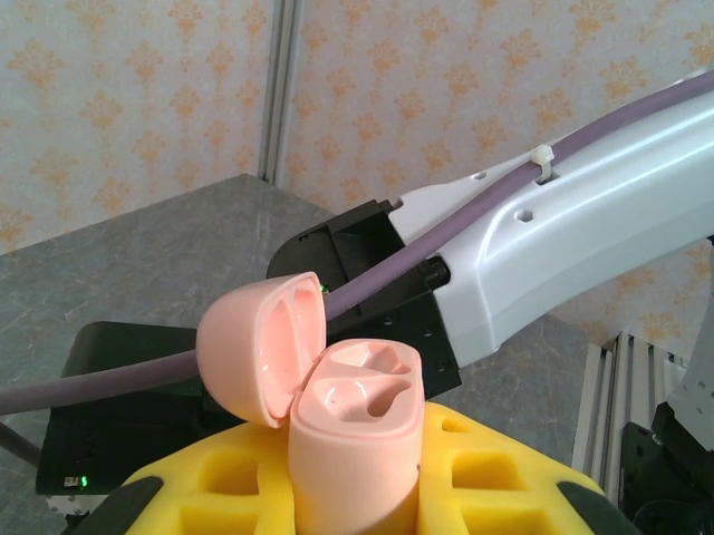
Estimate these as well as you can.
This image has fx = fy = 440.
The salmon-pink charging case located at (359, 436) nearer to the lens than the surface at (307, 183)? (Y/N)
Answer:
Y
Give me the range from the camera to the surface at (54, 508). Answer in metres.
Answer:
0.226 metres
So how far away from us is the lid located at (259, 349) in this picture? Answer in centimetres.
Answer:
6.1 centimetres
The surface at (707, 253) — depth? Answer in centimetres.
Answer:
60.7 centimetres
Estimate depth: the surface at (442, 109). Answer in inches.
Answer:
28.3 inches
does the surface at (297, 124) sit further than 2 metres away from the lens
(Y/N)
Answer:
N
